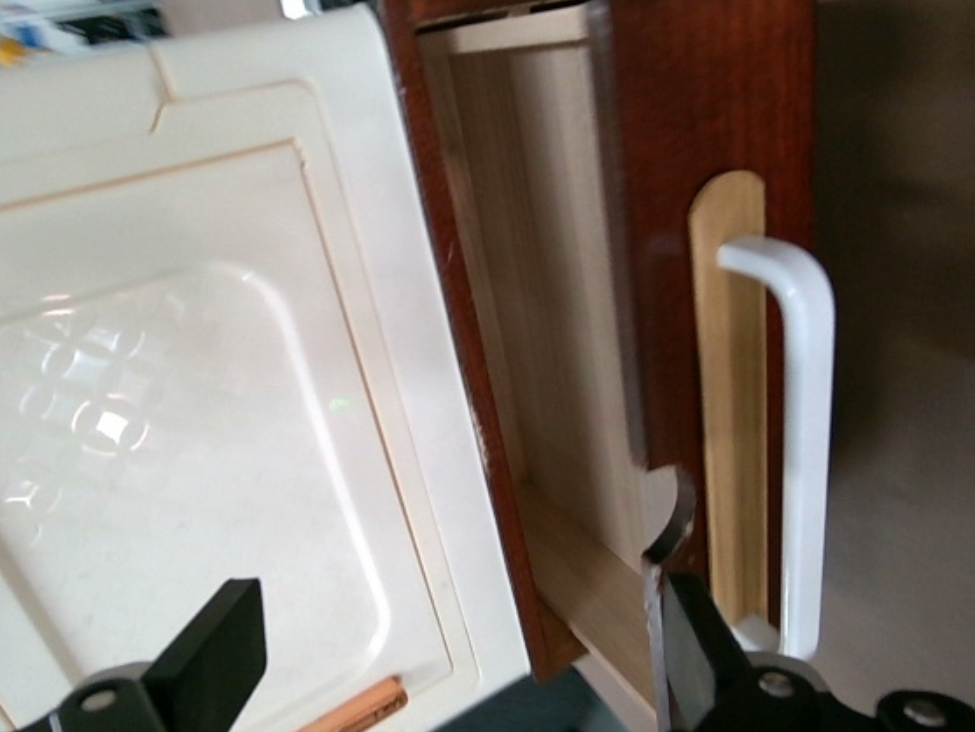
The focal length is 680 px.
What horizontal-and-vertical displacement aligns the gripper with the white handle? Tell me briefly.

The move is 9.0 centimeters right and 6.6 centimeters up.

What horizontal-and-vertical displacement aligns the gripper with the wood strip seen at x=727, y=211? Tell me briefly.

The move is 7.7 centimeters right and 8.2 centimeters up.

